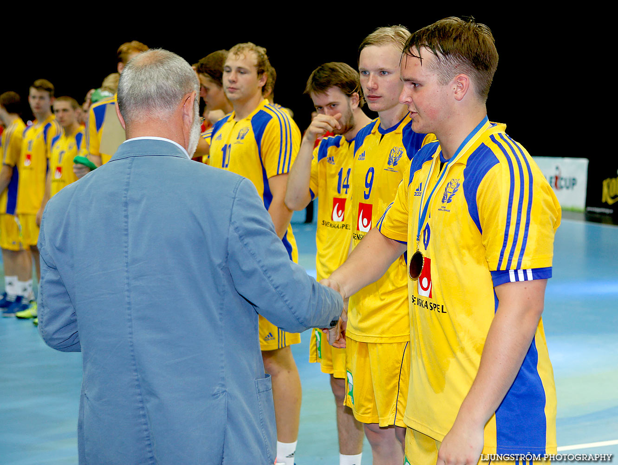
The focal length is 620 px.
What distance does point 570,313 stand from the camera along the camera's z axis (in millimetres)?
6379

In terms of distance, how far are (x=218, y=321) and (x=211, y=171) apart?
0.37 meters

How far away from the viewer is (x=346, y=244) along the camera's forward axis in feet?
10.7

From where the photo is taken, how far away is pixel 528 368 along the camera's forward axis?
5.25 feet

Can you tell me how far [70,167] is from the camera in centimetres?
646

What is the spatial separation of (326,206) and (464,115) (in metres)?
1.79

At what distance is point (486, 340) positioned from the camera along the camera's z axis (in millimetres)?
1510

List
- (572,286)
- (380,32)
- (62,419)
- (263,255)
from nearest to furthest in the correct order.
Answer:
(263,255) → (380,32) → (62,419) → (572,286)

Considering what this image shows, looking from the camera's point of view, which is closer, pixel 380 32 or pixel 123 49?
pixel 380 32

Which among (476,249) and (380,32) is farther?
(380,32)

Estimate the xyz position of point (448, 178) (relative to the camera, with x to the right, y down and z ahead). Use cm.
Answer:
(38, -15, 169)

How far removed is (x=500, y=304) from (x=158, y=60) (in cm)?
106

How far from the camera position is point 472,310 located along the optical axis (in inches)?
64.1

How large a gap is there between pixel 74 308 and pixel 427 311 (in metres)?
0.96

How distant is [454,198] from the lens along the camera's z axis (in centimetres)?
164

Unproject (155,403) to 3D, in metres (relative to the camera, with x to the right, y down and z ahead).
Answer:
(-0.36, 0.41, 1.47)

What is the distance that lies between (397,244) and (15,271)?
5988mm

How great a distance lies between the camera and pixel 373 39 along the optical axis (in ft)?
8.91

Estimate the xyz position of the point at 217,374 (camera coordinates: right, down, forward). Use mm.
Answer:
(-220, 340, 1486)

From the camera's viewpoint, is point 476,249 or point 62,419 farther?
point 62,419

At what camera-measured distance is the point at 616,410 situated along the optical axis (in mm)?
3959

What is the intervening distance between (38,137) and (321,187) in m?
4.69

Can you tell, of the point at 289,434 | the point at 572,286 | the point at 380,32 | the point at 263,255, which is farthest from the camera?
the point at 572,286
